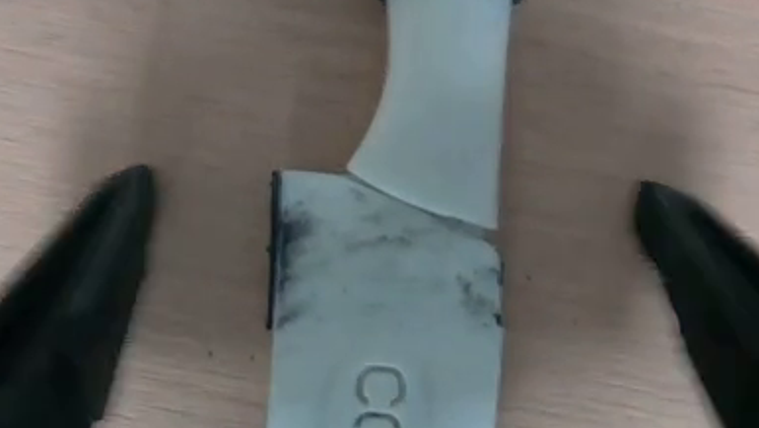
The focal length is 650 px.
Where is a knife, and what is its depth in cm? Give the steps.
Location: (385, 261)
Endpoints: (273, 198), (497, 213)
Size in the image = sqrt((497 - 273)**2 + (213 - 198)**2) = 225 px
Actual size ~ 4.6 cm
Distance from the camera = focal length * actual size / size in the image = 650 * 4.6 / 225 = 13.3 cm
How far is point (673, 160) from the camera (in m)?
0.147
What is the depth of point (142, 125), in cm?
14.2
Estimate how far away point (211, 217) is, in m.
0.142
